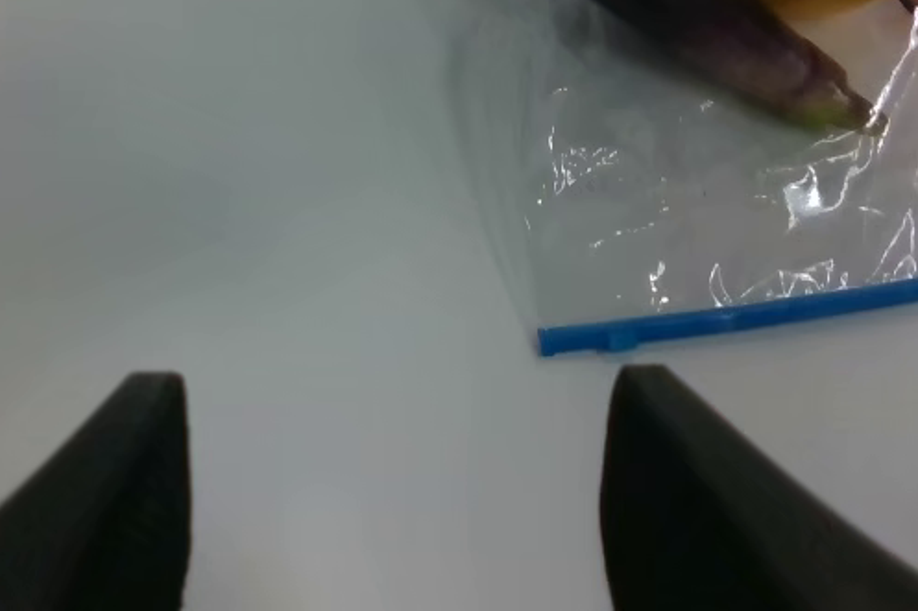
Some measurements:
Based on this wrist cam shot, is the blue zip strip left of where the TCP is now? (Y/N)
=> N.
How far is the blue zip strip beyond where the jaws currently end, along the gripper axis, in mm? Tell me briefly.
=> Around 195 mm forward.
